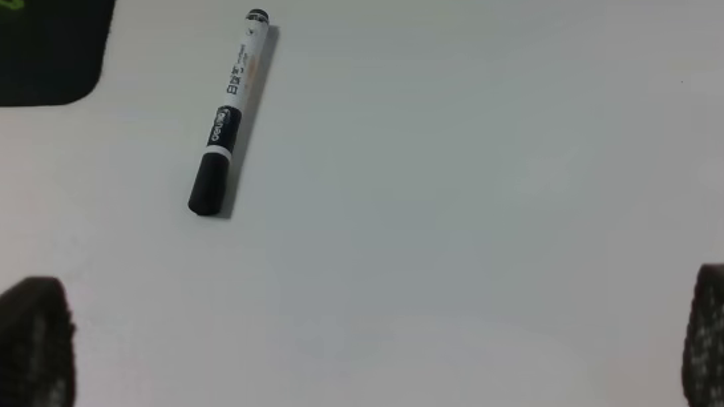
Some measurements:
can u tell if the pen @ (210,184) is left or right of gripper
left
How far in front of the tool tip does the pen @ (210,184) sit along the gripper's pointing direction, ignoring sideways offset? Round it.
27 cm
